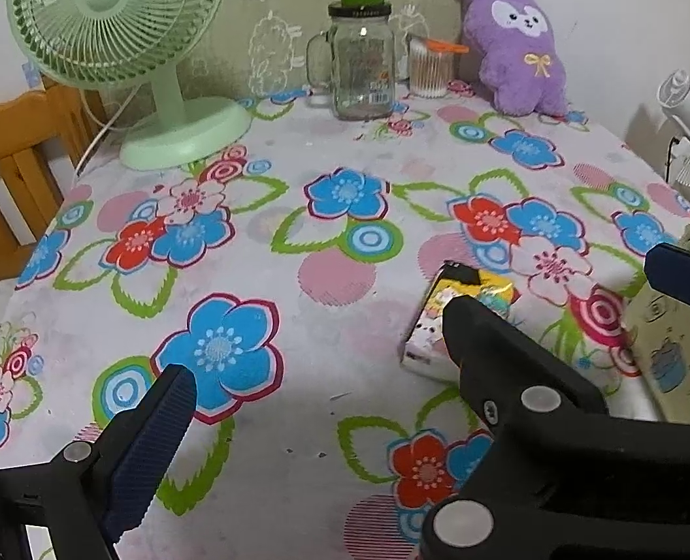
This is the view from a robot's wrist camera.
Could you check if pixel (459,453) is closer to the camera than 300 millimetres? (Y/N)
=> Y
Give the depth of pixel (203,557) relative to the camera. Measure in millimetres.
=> 150 millimetres
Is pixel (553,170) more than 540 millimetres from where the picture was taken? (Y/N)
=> N
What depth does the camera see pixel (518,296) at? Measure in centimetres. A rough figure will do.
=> 25 centimetres
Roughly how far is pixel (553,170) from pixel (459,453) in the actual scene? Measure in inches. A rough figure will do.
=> 12 inches
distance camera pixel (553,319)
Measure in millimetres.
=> 239 millimetres
